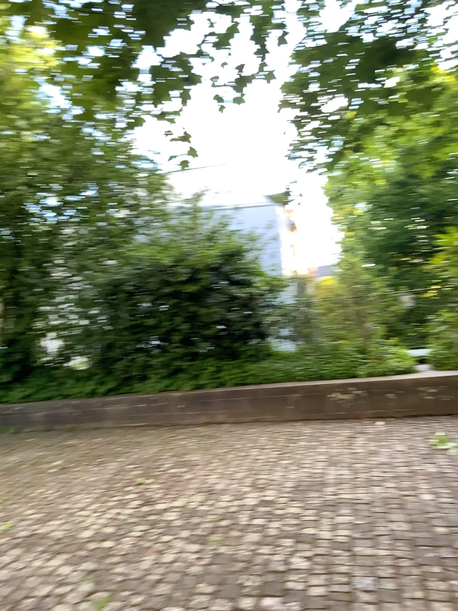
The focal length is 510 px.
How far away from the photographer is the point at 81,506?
11.3 feet

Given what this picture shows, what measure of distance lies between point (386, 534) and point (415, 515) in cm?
29

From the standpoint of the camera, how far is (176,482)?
12.6 feet

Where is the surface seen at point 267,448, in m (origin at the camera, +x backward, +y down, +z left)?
(-4.59, 1.35, -0.35)

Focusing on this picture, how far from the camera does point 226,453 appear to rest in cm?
453

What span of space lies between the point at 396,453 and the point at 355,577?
188 cm

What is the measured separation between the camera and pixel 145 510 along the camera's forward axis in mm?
3299

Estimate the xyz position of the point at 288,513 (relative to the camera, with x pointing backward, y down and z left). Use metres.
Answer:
(-3.10, 1.30, -0.37)

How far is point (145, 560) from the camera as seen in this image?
2.66 m

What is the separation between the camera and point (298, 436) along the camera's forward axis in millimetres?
4957

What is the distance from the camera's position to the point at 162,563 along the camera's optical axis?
2619 millimetres

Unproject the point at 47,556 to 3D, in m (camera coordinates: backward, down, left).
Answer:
(-2.78, 1.40, 0.98)

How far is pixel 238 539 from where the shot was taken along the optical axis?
2818 mm

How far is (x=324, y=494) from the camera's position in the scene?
3.36 m
